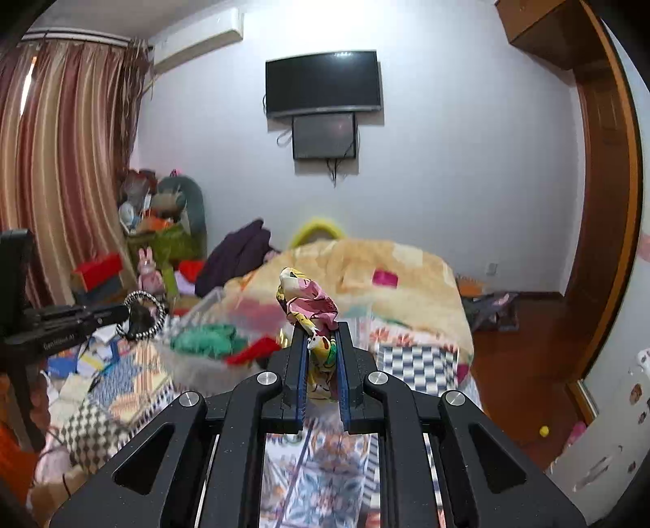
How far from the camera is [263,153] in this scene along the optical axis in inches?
61.37

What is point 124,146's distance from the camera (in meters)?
1.485

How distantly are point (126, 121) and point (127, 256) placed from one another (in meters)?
1.191

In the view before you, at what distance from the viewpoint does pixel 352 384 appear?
7.2cm

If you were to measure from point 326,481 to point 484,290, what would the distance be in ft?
4.987

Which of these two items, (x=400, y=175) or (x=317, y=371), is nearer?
(x=317, y=371)

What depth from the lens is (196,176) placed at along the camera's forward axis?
1.700 m

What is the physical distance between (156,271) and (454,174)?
71.42 inches

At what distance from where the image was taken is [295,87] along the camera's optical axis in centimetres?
128.1

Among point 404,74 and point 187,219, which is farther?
point 187,219

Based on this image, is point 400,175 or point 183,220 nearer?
point 400,175

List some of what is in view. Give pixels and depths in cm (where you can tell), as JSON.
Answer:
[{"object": "bed", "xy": [410, 358], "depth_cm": 33.0}, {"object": "smaller screen", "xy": [323, 135], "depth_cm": 137.8}, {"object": "dark television", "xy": [322, 83], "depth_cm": 124.1}, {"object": "air conditioner", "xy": [195, 39]}]

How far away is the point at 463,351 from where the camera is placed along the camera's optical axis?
503 mm

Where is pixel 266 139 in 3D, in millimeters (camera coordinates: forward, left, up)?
(1520, 344, 878)

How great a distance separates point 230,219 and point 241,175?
0.348m

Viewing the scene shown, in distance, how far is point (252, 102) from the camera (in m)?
1.424

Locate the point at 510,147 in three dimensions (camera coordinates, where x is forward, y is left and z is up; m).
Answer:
(1.183, -1.322, 0.835)

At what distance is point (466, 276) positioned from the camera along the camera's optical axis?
63.40 inches
